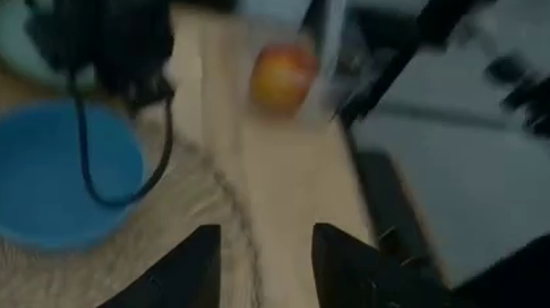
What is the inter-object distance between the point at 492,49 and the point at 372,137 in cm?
151.1

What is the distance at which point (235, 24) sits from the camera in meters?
0.700

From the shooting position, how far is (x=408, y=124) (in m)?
2.234

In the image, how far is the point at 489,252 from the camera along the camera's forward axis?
1.881 metres

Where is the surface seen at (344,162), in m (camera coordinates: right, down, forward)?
(0.092, 0.012, 0.589)

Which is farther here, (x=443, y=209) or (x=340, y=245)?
(x=443, y=209)

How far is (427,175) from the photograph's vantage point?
2046 mm

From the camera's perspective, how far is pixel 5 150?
372 millimetres

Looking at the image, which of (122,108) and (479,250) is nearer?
(122,108)

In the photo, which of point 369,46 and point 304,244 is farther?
point 369,46

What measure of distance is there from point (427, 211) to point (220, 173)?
1594 millimetres

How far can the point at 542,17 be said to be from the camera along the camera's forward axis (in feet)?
11.920

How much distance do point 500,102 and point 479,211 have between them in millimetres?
938

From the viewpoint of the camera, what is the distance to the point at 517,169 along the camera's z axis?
2.309 metres

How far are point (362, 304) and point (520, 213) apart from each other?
7.629 ft

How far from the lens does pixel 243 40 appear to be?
680mm

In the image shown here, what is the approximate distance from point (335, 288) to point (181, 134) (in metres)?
0.454

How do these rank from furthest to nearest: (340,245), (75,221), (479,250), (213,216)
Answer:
(479,250) > (213,216) > (75,221) > (340,245)

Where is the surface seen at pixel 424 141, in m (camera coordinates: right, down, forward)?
(0.729, -0.060, 2.192)

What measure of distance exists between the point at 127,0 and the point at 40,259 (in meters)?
0.243

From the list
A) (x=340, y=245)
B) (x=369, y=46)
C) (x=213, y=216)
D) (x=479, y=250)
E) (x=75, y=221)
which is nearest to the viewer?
(x=340, y=245)

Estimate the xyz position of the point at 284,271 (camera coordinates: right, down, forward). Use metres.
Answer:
(0.009, 0.127, 0.457)

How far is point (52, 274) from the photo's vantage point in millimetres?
366
